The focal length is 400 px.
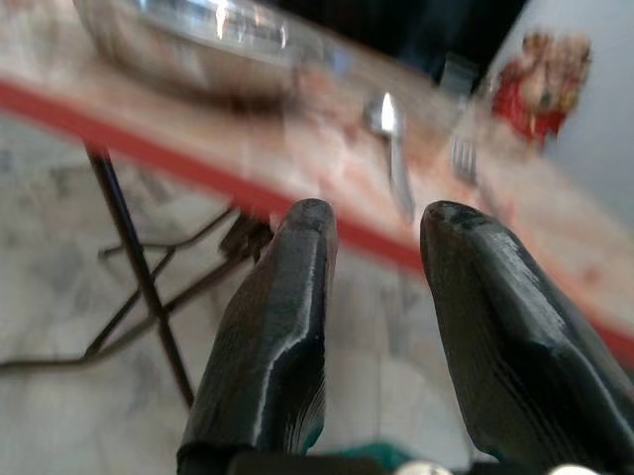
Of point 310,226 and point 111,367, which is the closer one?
point 310,226

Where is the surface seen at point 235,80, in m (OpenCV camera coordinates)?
(-0.044, -0.084, 0.218)

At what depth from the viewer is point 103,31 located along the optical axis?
212 mm

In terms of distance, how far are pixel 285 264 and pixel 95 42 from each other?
231mm

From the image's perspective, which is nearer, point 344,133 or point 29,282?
point 344,133

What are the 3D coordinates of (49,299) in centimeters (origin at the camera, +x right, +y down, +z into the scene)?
(-65.8, 16.9, 97.6)

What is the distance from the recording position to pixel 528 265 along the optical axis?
2.59 inches

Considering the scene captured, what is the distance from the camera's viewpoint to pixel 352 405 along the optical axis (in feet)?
3.561

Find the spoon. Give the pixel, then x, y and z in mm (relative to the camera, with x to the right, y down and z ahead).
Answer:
(391, 134), at (61, -77, 312)

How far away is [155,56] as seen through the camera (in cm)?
20.9

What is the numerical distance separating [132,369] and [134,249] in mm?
491

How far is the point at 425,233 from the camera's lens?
0.094m

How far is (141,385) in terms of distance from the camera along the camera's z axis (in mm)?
897

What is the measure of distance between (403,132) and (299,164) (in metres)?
0.184

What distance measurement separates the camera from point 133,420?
0.837 meters

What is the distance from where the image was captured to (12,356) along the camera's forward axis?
2.762 ft

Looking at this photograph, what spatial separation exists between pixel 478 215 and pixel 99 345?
2.841 feet

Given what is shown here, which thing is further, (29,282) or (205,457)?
(29,282)
